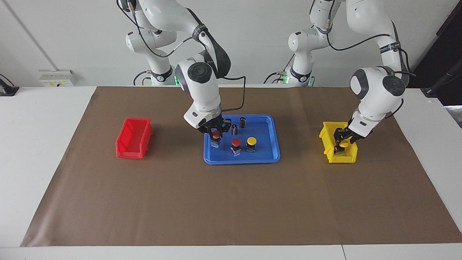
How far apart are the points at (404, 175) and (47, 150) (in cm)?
156.8
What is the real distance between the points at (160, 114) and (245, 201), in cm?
60.2
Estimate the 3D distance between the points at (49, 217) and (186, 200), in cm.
50.4
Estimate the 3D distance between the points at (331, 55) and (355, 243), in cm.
152.4
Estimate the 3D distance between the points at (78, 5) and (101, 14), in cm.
13.2
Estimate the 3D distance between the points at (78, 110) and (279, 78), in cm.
116.9
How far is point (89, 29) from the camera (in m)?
1.585
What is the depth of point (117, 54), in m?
1.758
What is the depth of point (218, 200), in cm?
87.6
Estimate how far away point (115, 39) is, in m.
1.649
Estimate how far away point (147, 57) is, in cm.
117.0
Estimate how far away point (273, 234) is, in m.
0.804
